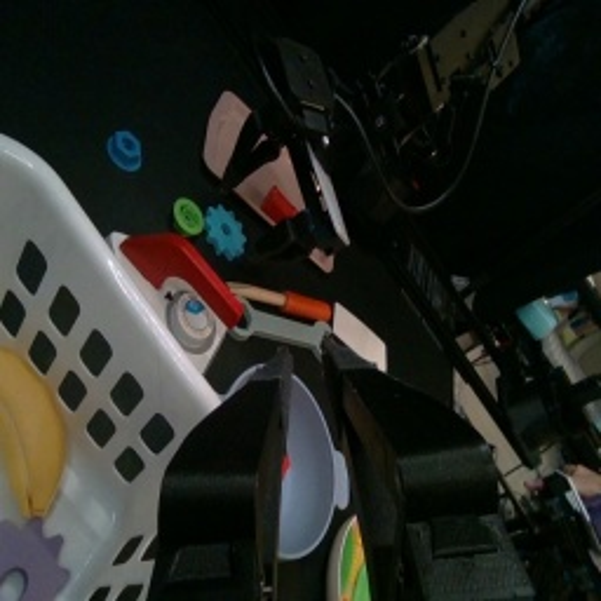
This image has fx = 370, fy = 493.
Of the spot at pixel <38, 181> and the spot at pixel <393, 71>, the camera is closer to the spot at pixel <38, 181>.
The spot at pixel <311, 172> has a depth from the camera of 35 cm.
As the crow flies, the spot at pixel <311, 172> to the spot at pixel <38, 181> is 22 cm.
